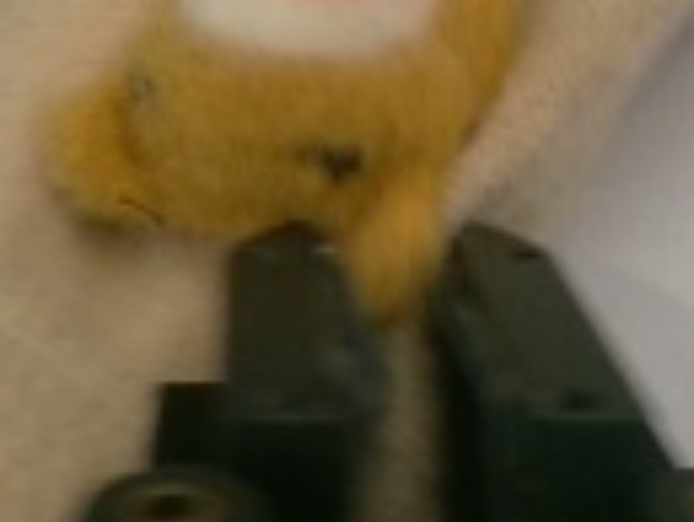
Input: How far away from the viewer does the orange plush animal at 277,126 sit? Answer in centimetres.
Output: Roughly 8.7 cm.
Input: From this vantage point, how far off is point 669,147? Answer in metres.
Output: Estimated at 0.126 m.
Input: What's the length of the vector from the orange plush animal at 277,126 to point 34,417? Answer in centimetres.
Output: Just about 2.8 cm.
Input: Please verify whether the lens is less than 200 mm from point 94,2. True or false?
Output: True
